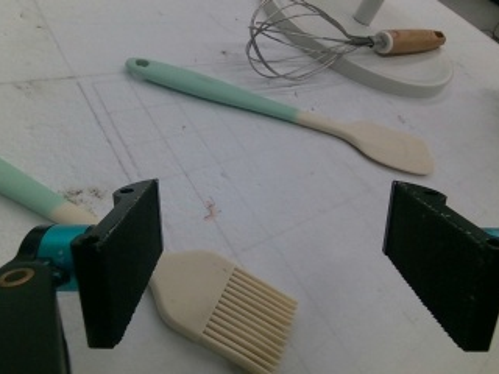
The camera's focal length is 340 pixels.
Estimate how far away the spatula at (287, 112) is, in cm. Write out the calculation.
Actual size: about 21.2 cm
Edges: (129, 60), (432, 161)
Size in pixels = sqrt((432 - 129)^2 + (161 - 60)^2) = 319 px
Depth = focal length * actual size / size in pixels = 340 * 21.2 / 319 = 22.6 cm
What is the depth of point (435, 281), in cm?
8.0
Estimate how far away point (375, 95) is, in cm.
27.5
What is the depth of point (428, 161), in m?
0.239
